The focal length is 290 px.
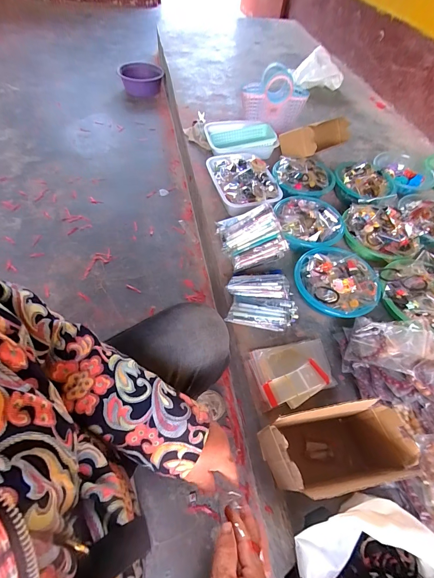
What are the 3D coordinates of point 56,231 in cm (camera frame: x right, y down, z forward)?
(-64.2, -23.2, 114.6)

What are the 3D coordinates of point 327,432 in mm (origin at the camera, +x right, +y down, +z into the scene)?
(237, 308, 612)

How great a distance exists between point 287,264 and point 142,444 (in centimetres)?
67.3

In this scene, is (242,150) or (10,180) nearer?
(242,150)

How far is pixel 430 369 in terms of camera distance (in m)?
0.592

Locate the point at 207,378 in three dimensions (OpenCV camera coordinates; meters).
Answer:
(-0.015, 0.149, 0.476)

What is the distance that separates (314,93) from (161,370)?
171.3cm

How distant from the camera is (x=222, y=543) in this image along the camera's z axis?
29.5 cm

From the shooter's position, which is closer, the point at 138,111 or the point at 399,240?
the point at 399,240

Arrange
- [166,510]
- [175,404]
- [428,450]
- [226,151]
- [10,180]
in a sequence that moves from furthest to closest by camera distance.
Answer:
[10,180], [226,151], [166,510], [428,450], [175,404]

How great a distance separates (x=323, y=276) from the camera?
76.0cm

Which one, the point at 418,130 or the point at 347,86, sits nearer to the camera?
the point at 418,130

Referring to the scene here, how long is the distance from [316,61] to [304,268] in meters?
1.282

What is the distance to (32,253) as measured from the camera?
1.088m

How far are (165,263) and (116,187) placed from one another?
1.558 ft

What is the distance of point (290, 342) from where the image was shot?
0.739 metres

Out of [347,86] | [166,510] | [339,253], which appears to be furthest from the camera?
[347,86]

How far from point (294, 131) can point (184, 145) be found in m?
0.460

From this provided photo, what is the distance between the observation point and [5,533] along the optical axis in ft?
0.372

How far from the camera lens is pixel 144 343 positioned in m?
0.428

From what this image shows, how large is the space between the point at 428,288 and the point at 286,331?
1.245 ft

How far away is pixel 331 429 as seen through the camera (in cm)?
61.4

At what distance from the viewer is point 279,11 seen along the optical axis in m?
1.955
